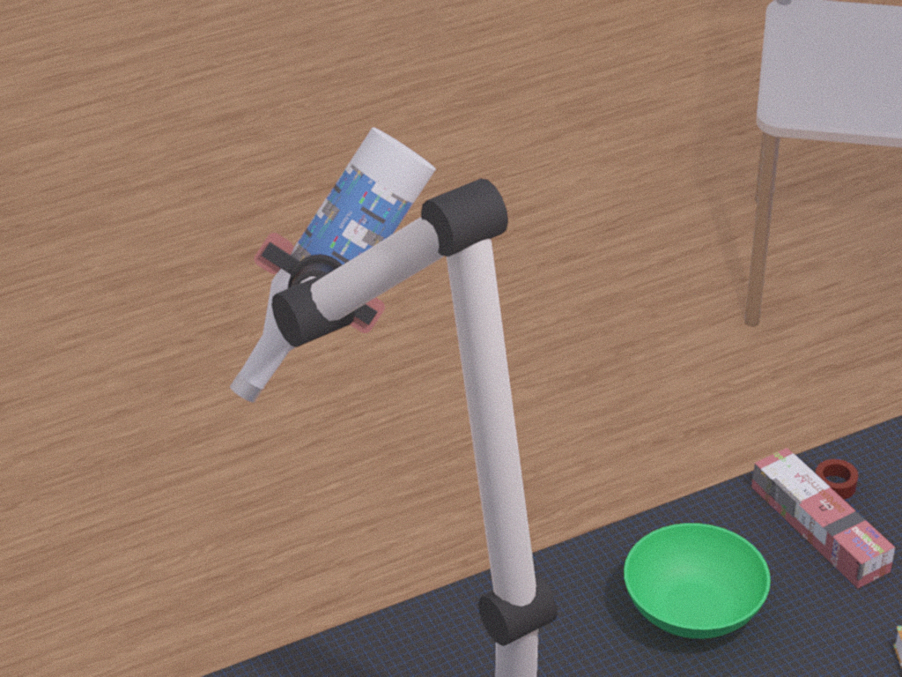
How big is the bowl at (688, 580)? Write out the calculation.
Physical size ~ 15.3 cm
Endpoints: (625, 580), (769, 580)
Apparent size = 769 - 625 = 144 px
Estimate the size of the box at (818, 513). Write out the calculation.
Physical size ~ 19.2 cm
Endpoints: (762, 459), (882, 574)
Apparent size = sqrt((882 - 762)**2 + (574 - 459)**2) = 166 px
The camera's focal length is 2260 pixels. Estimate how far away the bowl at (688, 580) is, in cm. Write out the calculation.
Distance from the camera = focal length * physical size / apparent size = 2260 * 15.3 / 144 = 240.1 cm
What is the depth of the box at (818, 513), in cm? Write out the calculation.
Distance from the camera = focal length * physical size / apparent size = 2260 * 19.2 / 166 = 261.4 cm
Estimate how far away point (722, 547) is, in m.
2.466
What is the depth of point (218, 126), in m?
4.687
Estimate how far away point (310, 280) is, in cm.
206.1
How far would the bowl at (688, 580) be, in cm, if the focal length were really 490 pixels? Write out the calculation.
Distance from the camera = focal length * physical size / apparent size = 490 * 15.3 / 144 = 52.1 cm
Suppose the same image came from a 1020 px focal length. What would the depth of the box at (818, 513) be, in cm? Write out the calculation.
Distance from the camera = focal length * physical size / apparent size = 1020 * 19.2 / 166 = 118.0 cm
